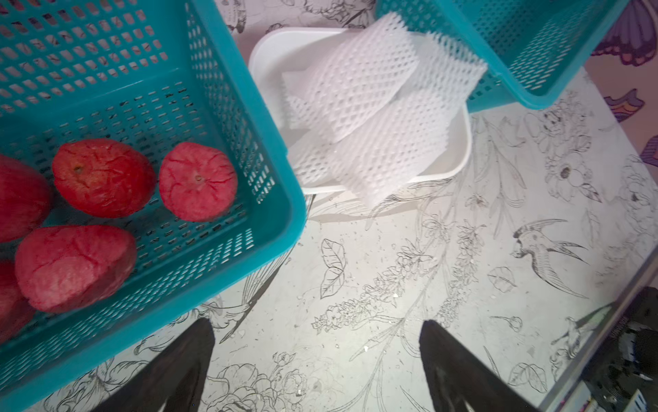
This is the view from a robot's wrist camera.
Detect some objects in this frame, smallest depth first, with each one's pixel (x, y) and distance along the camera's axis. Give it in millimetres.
red wrinkled fruit: [59, 269], 170 mm
red wrinkled fruit: [104, 178], 188 mm
red wrinkled fruit: [198, 182], 203 mm
white foam net: [343, 89], 207 mm
white plastic tray: [280, 51], 245 mm
teal plastic basket: [151, 77], 260 mm
teal plastic basket: [532, 49], 346 mm

